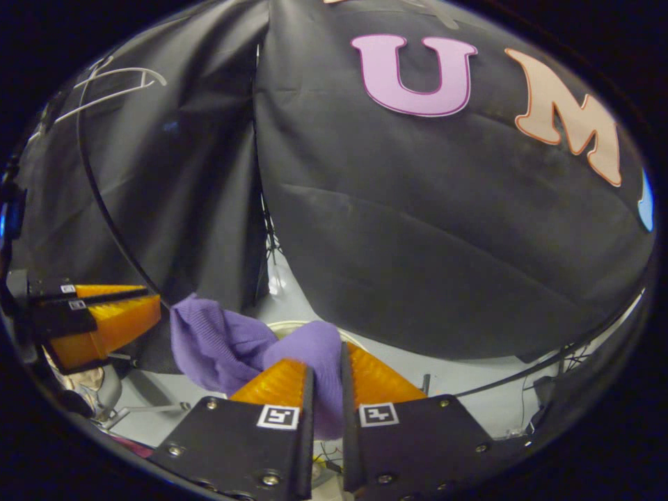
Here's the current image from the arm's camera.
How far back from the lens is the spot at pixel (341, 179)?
It's about 0.575 metres away.
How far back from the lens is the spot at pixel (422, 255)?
It's about 0.567 metres away.
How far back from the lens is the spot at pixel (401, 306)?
It's about 0.694 metres away.
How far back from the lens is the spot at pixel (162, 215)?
It's about 0.561 metres away.
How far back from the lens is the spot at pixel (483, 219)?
It's about 0.430 metres away.
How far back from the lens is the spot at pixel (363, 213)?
It's about 0.594 metres away.
